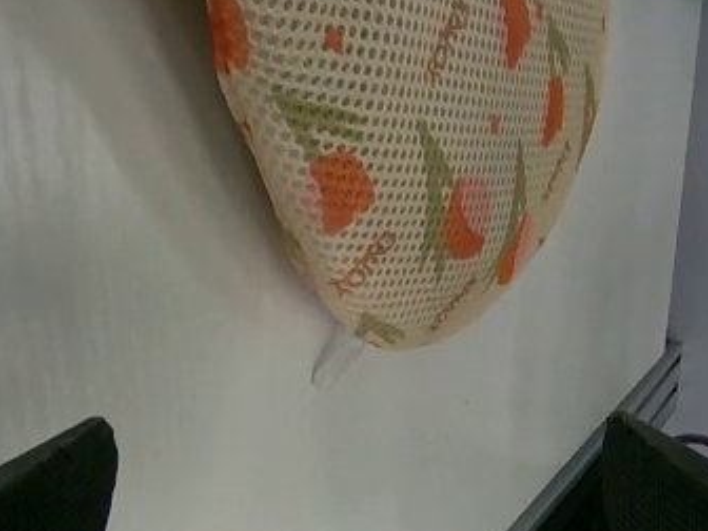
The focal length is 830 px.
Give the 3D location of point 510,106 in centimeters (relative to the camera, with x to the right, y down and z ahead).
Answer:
(4.4, -4.4, 23.5)

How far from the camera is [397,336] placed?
0.235 metres

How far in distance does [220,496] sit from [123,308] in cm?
6.5

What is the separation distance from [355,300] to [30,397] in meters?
0.083

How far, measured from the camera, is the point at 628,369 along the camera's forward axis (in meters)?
0.616

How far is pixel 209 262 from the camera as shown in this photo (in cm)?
20.4

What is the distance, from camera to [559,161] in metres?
0.278

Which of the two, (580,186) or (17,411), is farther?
(580,186)

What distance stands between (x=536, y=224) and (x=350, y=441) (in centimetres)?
9.6

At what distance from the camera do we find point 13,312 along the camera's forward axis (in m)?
0.158

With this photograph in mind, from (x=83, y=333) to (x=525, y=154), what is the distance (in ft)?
0.465

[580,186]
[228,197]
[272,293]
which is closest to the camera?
[228,197]

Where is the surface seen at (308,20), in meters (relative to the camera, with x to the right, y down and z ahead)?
(-0.009, -0.047, 0.162)

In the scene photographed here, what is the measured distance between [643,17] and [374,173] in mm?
390

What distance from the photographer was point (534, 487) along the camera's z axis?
1.486ft

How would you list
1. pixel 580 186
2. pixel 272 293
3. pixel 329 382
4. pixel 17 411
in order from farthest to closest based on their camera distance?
pixel 580 186
pixel 329 382
pixel 272 293
pixel 17 411

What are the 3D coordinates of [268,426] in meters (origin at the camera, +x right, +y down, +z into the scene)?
(-0.024, 0.046, 0.233)

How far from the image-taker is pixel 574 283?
0.464 meters

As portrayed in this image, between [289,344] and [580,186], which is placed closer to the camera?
[289,344]

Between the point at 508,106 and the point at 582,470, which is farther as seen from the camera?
the point at 582,470

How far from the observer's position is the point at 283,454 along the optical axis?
9.47 inches

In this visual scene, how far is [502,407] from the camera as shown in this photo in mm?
392
